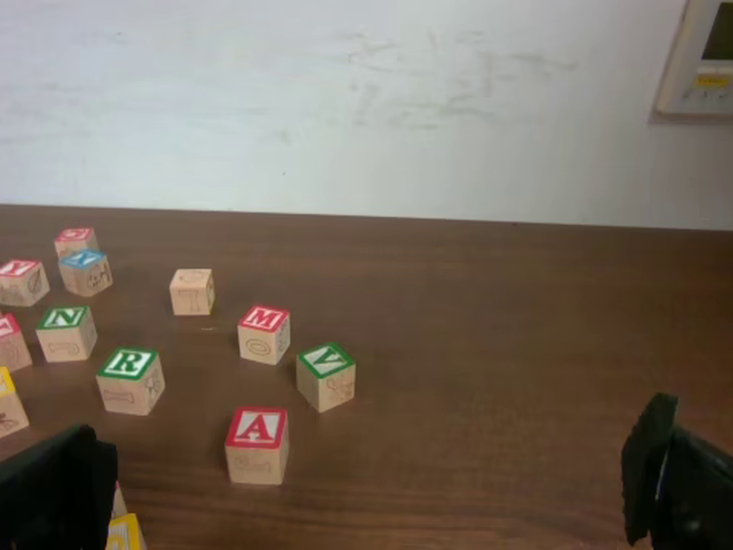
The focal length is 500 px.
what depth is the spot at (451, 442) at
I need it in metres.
About 0.320 m.

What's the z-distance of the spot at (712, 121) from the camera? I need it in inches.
About 22.7 in.

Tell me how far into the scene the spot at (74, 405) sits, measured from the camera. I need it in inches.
About 12.9 in.

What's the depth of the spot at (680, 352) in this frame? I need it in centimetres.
About 42.1 cm.

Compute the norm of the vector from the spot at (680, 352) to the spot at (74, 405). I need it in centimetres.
About 47.0 cm.

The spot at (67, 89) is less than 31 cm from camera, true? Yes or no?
No.

